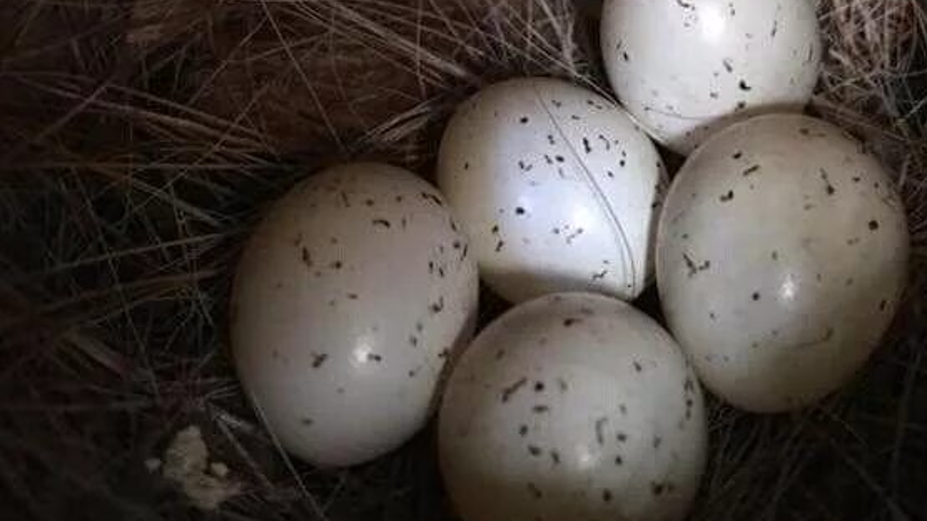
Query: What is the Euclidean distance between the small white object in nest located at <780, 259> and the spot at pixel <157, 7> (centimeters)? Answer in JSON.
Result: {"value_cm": 4.3}
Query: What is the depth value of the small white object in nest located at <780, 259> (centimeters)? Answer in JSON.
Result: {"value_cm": 12.5}
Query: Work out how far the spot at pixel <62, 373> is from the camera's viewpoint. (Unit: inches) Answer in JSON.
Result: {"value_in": 4.9}
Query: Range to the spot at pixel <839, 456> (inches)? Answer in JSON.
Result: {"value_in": 5.0}
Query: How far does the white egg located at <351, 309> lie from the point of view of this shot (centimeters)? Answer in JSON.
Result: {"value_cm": 12.3}
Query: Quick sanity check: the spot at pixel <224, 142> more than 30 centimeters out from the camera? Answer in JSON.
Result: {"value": false}
